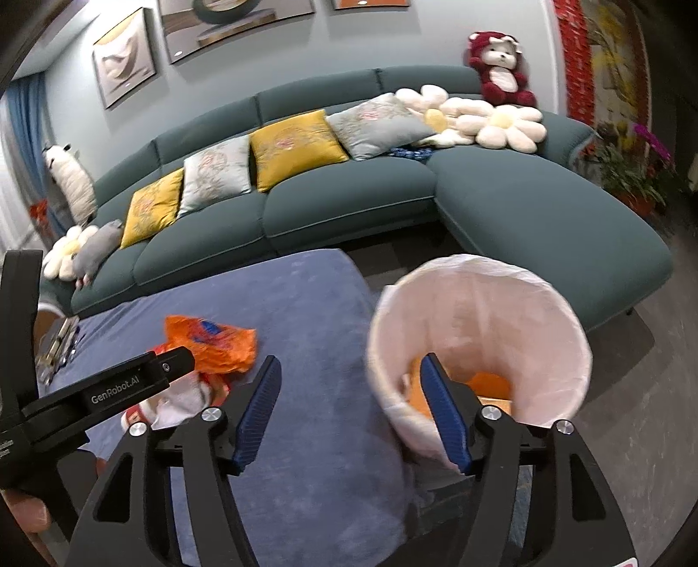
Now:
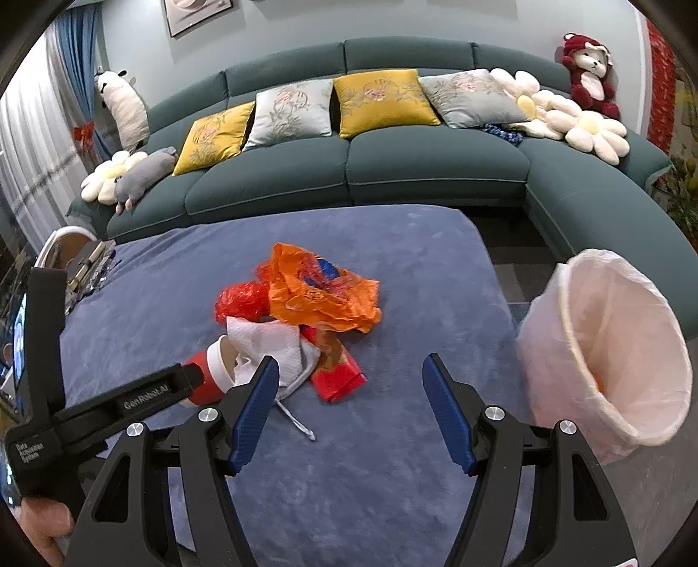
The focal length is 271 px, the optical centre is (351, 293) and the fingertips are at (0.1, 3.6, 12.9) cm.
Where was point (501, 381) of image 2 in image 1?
[351, 399]
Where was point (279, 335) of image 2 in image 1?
[184, 381]
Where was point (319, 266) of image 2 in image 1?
[203, 327]
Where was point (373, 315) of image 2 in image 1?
[245, 357]
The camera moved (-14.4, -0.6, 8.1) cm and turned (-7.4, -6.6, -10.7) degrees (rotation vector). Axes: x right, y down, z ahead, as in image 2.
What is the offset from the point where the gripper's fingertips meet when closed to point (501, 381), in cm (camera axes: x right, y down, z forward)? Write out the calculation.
Same point in image 1: (351, 399)
Lens distortion: too large to triangulate
Depth by eye: about 25.0 cm
Right of the camera: about 16.3 cm
Down from the camera: about 9.6 cm
Offset = (right, down, depth) - fingertips = (16.3, 9.6, 25.0) - (0.1, 3.6, 12.9) = (16.2, 6.0, 12.1) cm
If I closed now, would that point be between the fingertips? no
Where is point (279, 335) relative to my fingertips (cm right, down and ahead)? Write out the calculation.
Same point in image 1: (184, 381)
Lens distortion: too large to triangulate
Depth by eye: about 28.7 cm
Right of the camera: about -7.8 cm
Down from the camera: about 4.6 cm
Offset = (right, down, depth) - fingertips = (-7.8, 4.6, 28.7) - (0.1, 3.6, 12.9) = (-7.9, 1.0, 15.8) cm
If I closed now, would that point be between the fingertips? no
